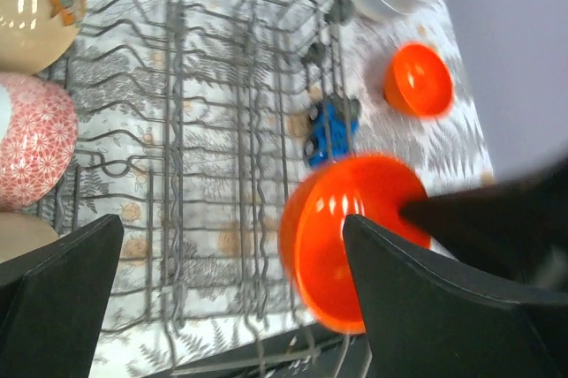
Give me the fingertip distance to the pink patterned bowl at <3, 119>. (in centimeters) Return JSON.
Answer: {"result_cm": 20.6}
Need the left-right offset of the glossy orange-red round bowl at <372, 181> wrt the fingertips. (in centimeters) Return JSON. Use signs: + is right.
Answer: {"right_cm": 9.1}
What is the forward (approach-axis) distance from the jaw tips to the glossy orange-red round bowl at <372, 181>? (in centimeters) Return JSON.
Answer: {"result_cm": 7.7}
